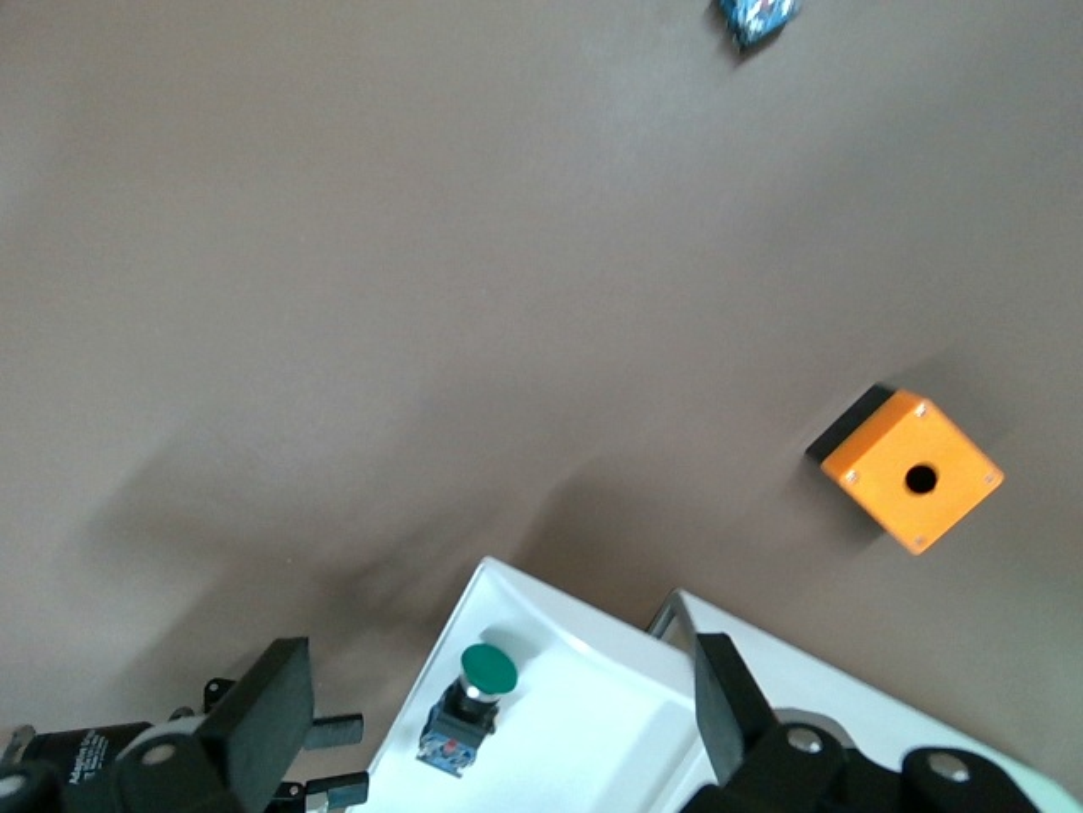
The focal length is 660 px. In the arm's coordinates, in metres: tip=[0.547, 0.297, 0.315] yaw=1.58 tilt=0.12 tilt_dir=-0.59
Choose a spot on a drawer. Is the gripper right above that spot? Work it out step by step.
Drawer: pixel (593, 746)
Spot straight below the gripper: (555, 399)
Gap right in the picture ≈ 0.027 m
Gap up in the picture ≈ -0.217 m
Picture right, in the arm's axes = (cos(yaw), sin(yaw)) = (cos(1.58), sin(1.58)) = (-0.009, 1.000)
Picture up, in the arm's axes = (-sin(yaw), cos(yaw)) = (-1.000, -0.009)
Move = gap right × picture right + gap up × picture up = 0.027 × (-0.009, 1.000) + (-0.217) × (-1.000, -0.009) = (0.217, 0.029) m
Target = tip + move = (0.547, 0.297) + (0.217, 0.029) = (0.764, 0.326) m
Length of the move = √(0.217² + 0.029²) = 0.219 m
Lined up (within 0.02 m)? 0.219 ≥ 0.02, so no
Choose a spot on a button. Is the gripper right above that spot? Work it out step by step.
Button: pixel (478, 683)
Spot straight below the gripper: (555, 399)
Gap right in the picture ≈ -0.043 m
Gap up in the picture ≈ -0.150 m
Picture right, in the arm's axes = (cos(yaw), sin(yaw)) = (cos(1.58), sin(1.58)) = (-0.009, 1.000)
Picture up, in the arm's axes = (-sin(yaw), cos(yaw)) = (-1.000, -0.009)
Move = gap right × picture right + gap up × picture up = -0.043 × (-0.009, 1.000) + (-0.150) × (-1.000, -0.009) = (0.150, -0.042) m
Target = tip + move = (0.547, 0.297) + (0.150, -0.042) = (0.697, 0.255) m
Length of the move = √(0.150² + (-0.042)²) = 0.156 m
Lined up (within 0.02 m)? 0.156 ≥ 0.02, so no
